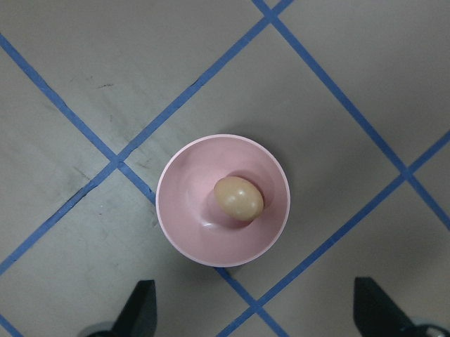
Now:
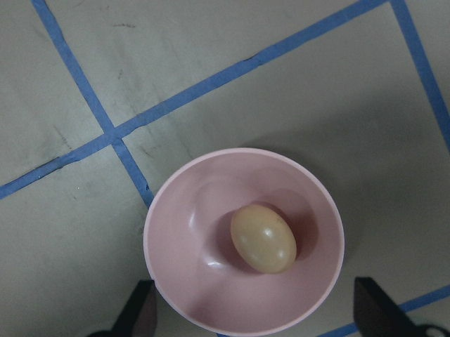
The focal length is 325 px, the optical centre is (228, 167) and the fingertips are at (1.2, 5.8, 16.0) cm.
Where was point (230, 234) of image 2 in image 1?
[217, 203]
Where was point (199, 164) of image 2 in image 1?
[179, 157]
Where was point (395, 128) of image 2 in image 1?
[301, 100]
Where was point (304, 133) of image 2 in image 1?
[245, 120]
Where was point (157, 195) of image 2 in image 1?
[158, 188]
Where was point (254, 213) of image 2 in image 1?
[228, 181]
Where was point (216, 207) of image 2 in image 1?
[202, 189]
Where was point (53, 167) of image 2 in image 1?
[79, 196]
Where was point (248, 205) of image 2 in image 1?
[222, 178]
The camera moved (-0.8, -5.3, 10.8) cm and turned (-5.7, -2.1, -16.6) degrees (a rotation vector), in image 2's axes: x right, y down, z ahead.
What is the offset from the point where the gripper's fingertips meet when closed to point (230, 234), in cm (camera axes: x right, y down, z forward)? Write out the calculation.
Same point in image 1: (217, 203)
Lens distortion: small
Without the rotation = (217, 203) rotated by (5.7, 2.1, 16.6) degrees = (224, 168)
Shift in y = 168 − 234 = -66 px
Pixels from centre = 168 − 167 = 1 px
Depth = (focal length × move down − pixels from centre × move ahead) ÷ shift = (325 × (-5.3) − 1 × 10.8) ÷ (-66) = (-1722.5 − 10.8) ÷ (-66) = -1733.3 ÷ (-66) = 26.3 cm
Right of the camera = (x − centre x) × depth ÷ focal length = (230 − 228) × 26.3 ÷ 325 = 0.2 cm
Down from the camera = (y − centre y) × depth ÷ focal length = (234 − 167) × 26.3 ÷ 325 = 5.4 cm
Offset = (right, down, depth) − fingertips = (0.2, 5.4, 26.3) − (1.2, 5.8, 16.0) = (-1.0, -0.4, 10.3) cm
Would closing now pinch that exact spot? no
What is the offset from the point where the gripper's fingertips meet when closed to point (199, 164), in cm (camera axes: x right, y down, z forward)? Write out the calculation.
Same point in image 1: (179, 157)
Lens distortion: small
Without the rotation = (179, 157) rotated by (5.7, 2.1, 16.6) degrees = (200, 113)
Shift in y = 113 − 164 = -51 px
Pixels from centre = 113 − 167 = -54 px
Depth = (focal length × move down − pixels from centre × move ahead) ÷ shift = (325 × (-5.3) − (-54) × 10.8) ÷ (-51) = (-1722.5 − (-583.2)) ÷ (-51) = -1139.3 ÷ (-51) = 22.3 cm
Right of the camera = (x − centre x) × depth ÷ focal length = (199 − 228) × 22.3 ÷ 325 = -2.0 cm
Down from the camera = (y − centre y) × depth ÷ focal length = (164 − 167) × 22.3 ÷ 325 = -0.2 cm
Offset = (right, down, depth) − fingertips = (-2.0, -0.2, 22.3) − (1.2, 5.8, 16.0) = (-3.2, -6.0, 6.3) cm
Would closing now pinch that exact spot? no
